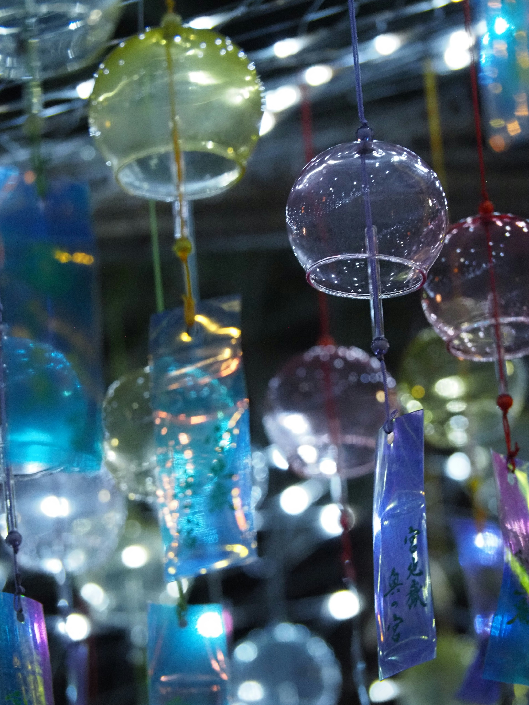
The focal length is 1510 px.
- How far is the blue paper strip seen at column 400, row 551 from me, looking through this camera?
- Somewhere near 25.7 inches.
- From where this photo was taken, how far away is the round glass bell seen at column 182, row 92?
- Close to 28.7 inches.
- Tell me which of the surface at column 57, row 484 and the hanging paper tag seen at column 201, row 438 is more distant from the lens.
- The farther one is the surface at column 57, row 484.
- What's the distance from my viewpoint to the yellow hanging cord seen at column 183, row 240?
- 29.9 inches, roughly.
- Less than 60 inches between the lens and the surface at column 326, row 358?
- Yes.
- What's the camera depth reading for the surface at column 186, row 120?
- Depth: 28.7 inches.
